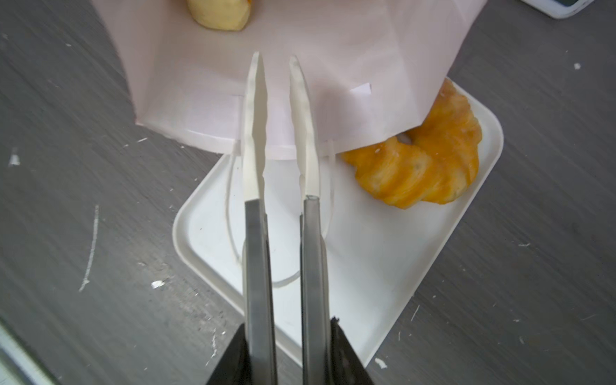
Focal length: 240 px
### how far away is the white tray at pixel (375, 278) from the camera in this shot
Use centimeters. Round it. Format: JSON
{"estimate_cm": 24}

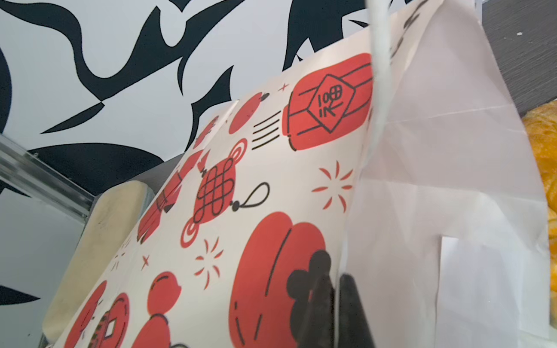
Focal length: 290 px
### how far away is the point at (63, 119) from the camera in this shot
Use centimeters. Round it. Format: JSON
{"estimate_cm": 50}

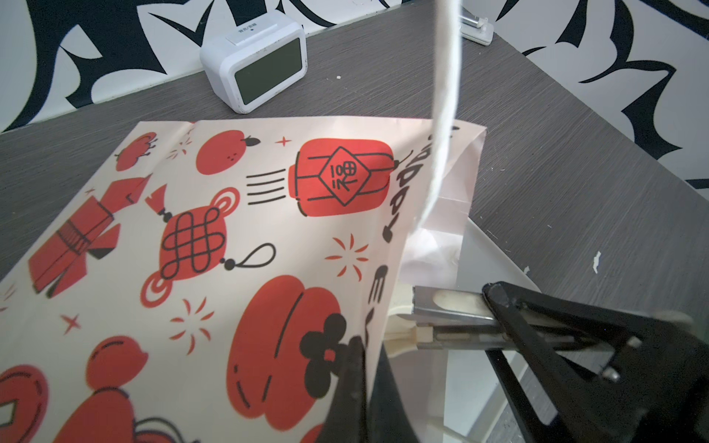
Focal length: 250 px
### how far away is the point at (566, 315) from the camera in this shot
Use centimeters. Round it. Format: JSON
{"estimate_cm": 13}

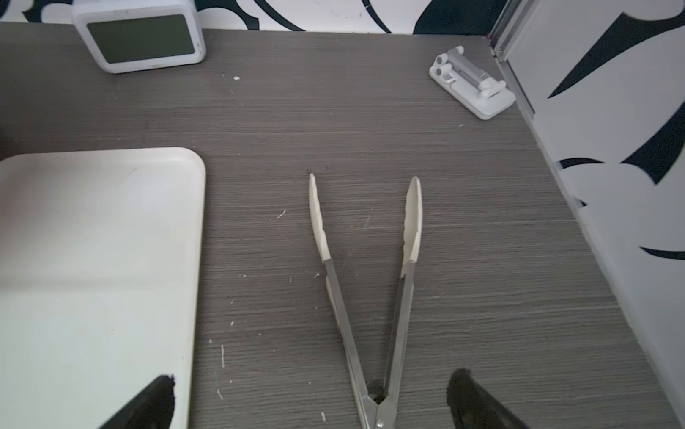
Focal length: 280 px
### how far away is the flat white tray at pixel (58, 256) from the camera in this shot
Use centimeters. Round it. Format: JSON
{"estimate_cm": 24}

